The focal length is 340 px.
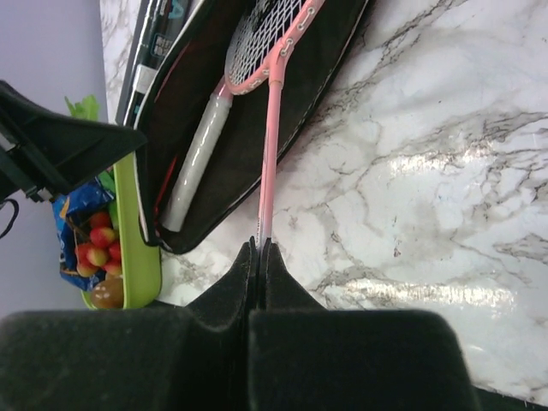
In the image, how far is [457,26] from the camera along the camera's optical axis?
26.6 centimetres

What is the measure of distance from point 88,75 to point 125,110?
0.323m

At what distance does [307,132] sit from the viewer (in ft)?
1.244

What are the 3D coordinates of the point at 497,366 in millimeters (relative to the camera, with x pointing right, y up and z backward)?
(172, -124, -259)

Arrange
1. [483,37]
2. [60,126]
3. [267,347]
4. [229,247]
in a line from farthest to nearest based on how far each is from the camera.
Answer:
[229,247] > [60,126] > [483,37] > [267,347]

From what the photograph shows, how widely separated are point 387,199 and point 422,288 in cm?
8.6

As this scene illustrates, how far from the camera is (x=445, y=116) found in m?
0.276

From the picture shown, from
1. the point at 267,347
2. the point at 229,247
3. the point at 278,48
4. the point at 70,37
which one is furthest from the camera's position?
the point at 70,37

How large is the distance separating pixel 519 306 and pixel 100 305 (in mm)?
632

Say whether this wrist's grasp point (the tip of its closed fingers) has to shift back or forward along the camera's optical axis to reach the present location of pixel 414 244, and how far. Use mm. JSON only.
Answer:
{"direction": "forward", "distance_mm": 151}

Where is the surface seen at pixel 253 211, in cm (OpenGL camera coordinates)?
(-3.0, -0.6, -45.0)

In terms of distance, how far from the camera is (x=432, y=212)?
28.8cm

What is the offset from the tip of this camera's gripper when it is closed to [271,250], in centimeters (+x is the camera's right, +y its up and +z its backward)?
(0.4, 0.2, 1.5)

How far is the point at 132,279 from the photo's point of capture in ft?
1.917

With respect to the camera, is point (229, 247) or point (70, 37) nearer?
point (229, 247)

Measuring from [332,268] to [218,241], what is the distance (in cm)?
20.8

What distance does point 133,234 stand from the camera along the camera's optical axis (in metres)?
0.586

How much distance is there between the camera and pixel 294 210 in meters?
0.400

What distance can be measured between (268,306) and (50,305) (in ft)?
2.701

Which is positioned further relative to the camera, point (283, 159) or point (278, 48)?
point (283, 159)

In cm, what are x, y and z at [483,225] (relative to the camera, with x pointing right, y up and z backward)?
(16.2, -1.4, -26.1)

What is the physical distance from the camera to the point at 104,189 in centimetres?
59.2

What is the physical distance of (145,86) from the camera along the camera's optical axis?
0.556 metres

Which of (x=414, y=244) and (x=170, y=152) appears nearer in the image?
(x=414, y=244)

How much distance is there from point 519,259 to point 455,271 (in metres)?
0.047

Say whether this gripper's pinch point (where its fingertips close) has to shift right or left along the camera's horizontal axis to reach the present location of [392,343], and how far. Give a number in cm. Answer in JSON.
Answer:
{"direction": "right", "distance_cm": 1.7}

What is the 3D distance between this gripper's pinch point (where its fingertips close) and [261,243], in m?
0.009
